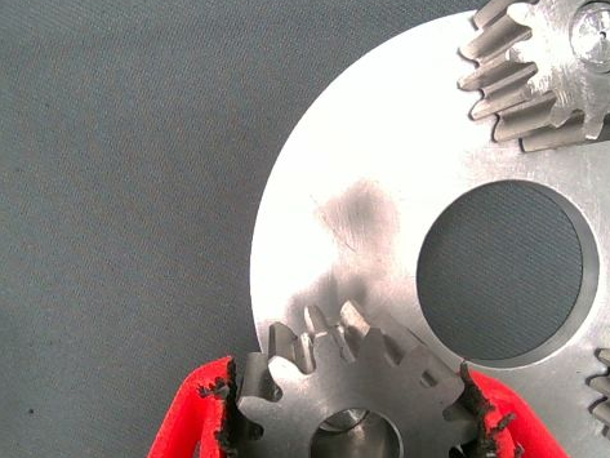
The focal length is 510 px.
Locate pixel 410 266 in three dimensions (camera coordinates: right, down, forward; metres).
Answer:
(0.029, 0.010, 0.140)

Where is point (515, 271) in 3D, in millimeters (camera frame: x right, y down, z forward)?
(61, 13, 147)

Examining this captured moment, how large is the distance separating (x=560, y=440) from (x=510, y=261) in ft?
0.180

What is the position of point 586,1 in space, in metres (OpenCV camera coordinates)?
(0.061, -0.049, 0.112)

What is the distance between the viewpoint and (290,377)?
3.09 inches

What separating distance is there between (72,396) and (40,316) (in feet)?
0.081

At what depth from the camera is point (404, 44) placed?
0.137 meters

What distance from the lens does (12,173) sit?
136 millimetres

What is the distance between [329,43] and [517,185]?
2.61 inches

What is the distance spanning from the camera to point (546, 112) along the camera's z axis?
4.50 inches

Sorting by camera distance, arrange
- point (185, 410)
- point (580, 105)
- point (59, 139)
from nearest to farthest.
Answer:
1. point (185, 410)
2. point (580, 105)
3. point (59, 139)

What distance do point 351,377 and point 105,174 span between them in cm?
9.4

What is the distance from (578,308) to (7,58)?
0.573ft

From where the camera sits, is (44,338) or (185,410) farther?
(44,338)

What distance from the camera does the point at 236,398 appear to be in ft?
0.269

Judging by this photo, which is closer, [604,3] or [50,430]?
[604,3]

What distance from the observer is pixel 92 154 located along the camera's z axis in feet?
0.451

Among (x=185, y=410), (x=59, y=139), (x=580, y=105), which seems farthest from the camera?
(x=59, y=139)

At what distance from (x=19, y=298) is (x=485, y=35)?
140 mm

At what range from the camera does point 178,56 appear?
0.138 m

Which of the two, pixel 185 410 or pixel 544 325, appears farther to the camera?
pixel 544 325

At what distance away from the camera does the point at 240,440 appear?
0.080m

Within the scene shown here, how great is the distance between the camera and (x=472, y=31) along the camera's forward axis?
0.451ft
